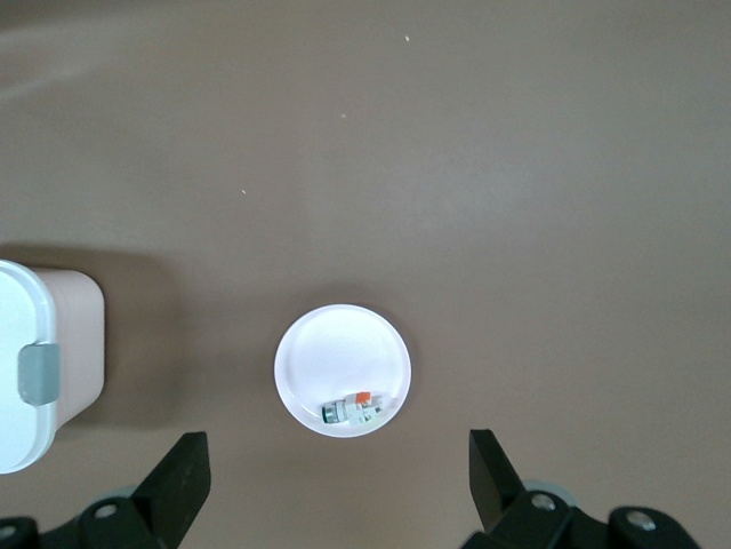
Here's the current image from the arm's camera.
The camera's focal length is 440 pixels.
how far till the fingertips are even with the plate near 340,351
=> 433 millimeters
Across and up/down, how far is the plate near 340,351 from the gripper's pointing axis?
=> 22 millimeters to the left; 94 millimeters down
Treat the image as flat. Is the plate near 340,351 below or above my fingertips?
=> above
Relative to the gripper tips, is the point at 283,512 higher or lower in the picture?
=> lower
